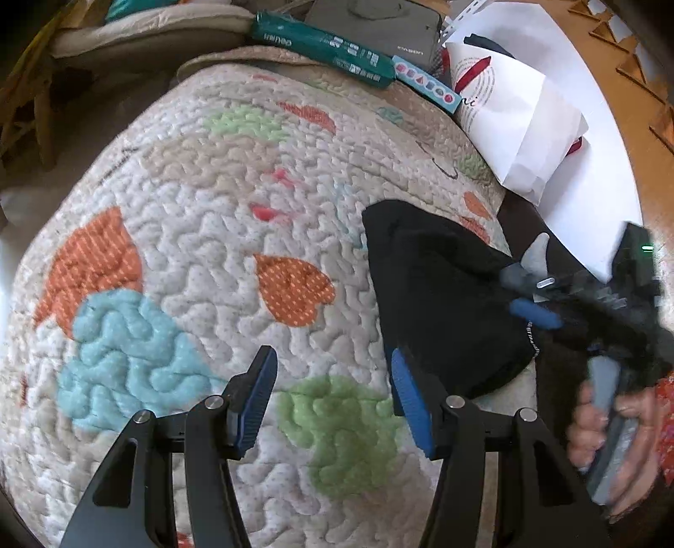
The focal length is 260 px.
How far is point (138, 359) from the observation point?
0.102 meters

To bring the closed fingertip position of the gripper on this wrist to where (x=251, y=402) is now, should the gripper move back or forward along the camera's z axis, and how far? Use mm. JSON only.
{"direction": "back", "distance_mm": 53}

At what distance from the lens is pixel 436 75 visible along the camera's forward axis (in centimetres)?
49.2

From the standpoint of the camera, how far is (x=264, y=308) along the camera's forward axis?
156 millimetres

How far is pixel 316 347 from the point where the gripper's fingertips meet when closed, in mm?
35

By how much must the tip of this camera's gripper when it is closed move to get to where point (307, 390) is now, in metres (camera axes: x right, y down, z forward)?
(-0.016, 0.029, 0.013)

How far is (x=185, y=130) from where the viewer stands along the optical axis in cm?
19.0

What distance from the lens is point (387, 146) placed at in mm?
376

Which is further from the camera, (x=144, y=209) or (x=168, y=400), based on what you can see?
(x=144, y=209)

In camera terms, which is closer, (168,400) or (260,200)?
(168,400)

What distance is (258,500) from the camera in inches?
3.73

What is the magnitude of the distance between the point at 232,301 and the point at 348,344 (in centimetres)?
8.3

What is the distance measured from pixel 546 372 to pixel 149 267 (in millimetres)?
473

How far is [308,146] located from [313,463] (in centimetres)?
30.2

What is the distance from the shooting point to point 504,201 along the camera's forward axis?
0.551m

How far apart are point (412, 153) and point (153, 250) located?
433 mm

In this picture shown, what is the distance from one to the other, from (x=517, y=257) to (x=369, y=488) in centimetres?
55.3

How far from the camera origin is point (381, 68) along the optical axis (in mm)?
399

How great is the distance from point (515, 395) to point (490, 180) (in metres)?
0.564

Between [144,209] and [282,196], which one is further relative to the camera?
[282,196]

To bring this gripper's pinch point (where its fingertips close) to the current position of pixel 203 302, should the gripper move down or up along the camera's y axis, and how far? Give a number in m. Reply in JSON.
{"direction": "up", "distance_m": 0.023}

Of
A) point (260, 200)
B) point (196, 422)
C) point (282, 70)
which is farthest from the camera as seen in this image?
point (282, 70)

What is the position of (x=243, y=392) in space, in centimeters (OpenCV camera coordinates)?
(-3.1, 3.7, 7.9)

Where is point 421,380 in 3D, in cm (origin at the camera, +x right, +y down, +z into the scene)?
(3.1, 3.5, 8.6)

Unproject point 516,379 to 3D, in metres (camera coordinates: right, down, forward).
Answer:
(0.234, 0.124, 0.258)

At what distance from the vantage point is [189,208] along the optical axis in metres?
0.158

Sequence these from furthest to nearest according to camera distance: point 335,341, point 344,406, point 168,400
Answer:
point 335,341, point 344,406, point 168,400
